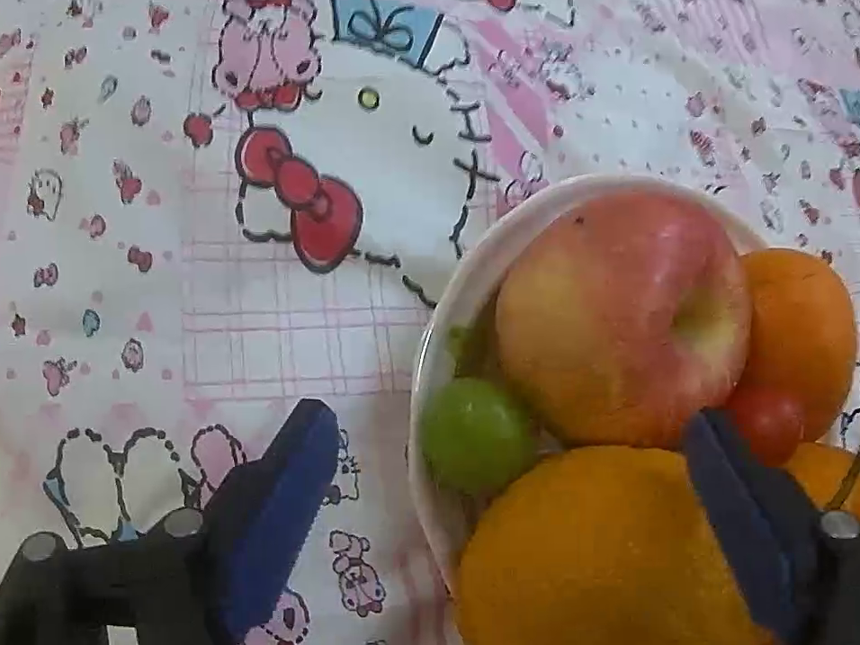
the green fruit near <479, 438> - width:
33mm
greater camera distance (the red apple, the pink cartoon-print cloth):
the pink cartoon-print cloth
